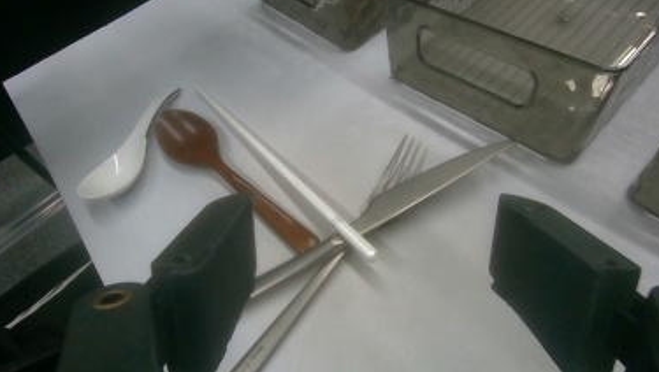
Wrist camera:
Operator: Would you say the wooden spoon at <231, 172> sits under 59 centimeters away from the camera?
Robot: yes
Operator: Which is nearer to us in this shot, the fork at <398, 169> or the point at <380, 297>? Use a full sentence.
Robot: Of the fork at <398, 169> and the point at <380, 297>, nearest the camera position is the point at <380, 297>.
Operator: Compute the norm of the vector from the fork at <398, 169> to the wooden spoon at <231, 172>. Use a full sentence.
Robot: The actual distance between the fork at <398, 169> and the wooden spoon at <231, 172> is close to 12.0 centimeters.
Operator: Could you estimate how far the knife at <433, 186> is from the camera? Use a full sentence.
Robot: The picture puts the knife at <433, 186> at a depth of 22.6 centimeters.
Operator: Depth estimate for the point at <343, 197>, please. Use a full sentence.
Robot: The point at <343, 197> appears at a camera distance of 25.7 centimeters.
